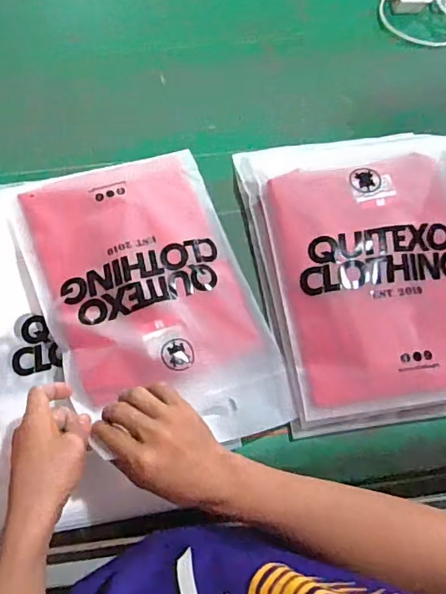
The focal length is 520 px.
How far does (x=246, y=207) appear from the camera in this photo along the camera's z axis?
66.4cm

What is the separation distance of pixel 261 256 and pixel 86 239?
210 mm

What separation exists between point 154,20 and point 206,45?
8.9 centimetres

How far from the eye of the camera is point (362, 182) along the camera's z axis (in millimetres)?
641

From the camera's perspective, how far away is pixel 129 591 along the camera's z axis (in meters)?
0.440

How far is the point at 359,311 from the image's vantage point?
59.3 cm

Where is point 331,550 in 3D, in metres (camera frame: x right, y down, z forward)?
(0.085, 0.210, 0.450)

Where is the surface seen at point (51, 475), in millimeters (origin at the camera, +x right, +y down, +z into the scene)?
(-145, 148, 418)

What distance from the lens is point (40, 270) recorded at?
1.911 feet

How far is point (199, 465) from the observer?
46.3cm

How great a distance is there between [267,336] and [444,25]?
55.2 centimetres

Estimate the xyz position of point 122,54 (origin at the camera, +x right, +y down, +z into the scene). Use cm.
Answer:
(-15.1, -35.1, 74.6)

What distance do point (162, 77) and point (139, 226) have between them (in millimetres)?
264

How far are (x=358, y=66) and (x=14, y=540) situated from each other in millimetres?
746

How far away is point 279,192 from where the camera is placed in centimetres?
63.8

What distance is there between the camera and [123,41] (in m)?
0.749

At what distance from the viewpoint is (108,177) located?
2.052 feet
